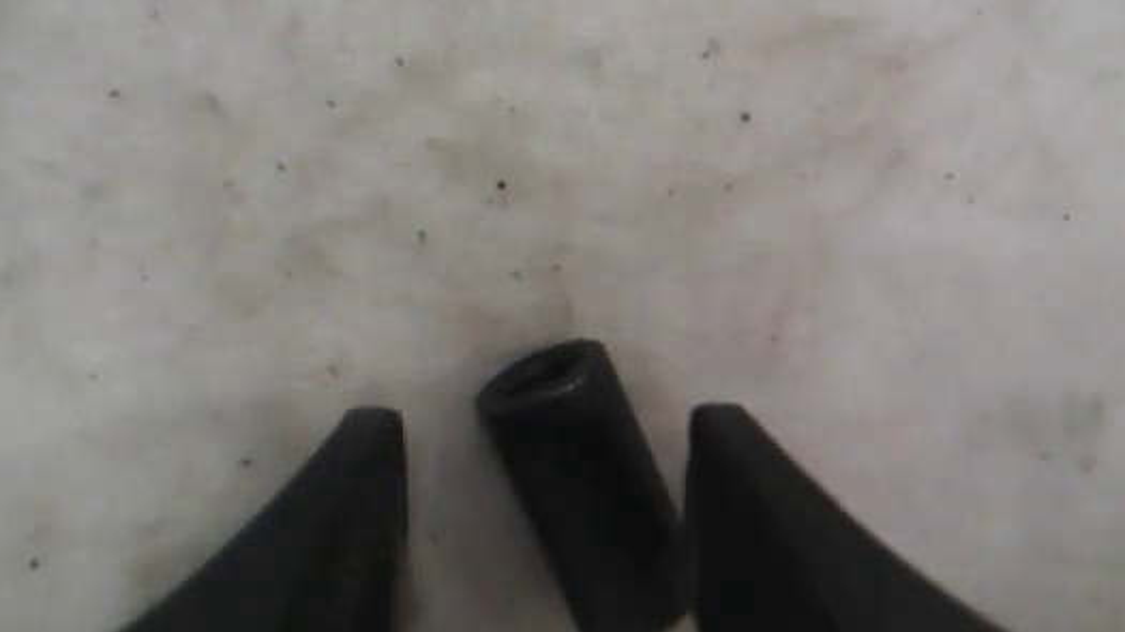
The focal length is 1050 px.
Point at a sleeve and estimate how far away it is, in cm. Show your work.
Pixel: (586, 489)
Edges: (529, 524), (656, 466)
Size in the image = √((656 − 529)² + (524 − 466)²) = 140 px
Actual size ≈ 1.7 cm
Distance = focal length × actual size ÷ size in the image = 1050 × 1.7 ÷ 140 = 12.8 cm
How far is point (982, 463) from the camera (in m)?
0.148
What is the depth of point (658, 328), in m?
0.141
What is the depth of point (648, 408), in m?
0.142
